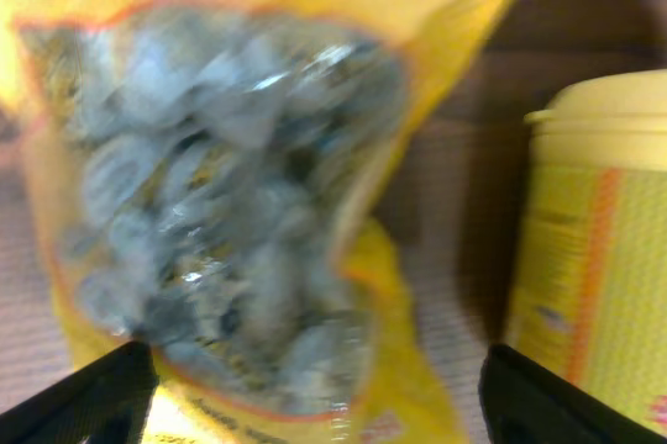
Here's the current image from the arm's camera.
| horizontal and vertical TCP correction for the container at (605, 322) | 6.3 cm right / 1.6 cm up |
